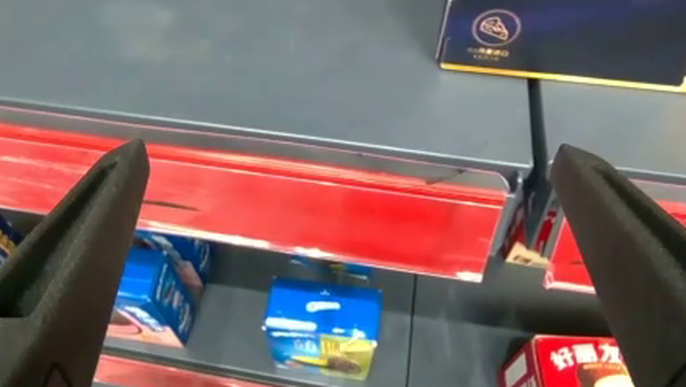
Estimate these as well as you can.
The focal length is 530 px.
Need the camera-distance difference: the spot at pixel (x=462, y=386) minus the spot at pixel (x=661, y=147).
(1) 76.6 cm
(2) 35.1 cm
2
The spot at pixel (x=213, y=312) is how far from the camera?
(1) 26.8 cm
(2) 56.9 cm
2
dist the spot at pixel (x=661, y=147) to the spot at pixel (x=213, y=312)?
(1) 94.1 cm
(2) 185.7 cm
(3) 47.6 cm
3
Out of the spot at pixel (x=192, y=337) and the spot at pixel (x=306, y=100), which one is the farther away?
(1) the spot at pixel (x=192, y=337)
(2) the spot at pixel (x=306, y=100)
1
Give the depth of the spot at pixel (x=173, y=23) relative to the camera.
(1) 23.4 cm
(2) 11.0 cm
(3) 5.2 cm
1
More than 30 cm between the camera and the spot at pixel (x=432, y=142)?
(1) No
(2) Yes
1
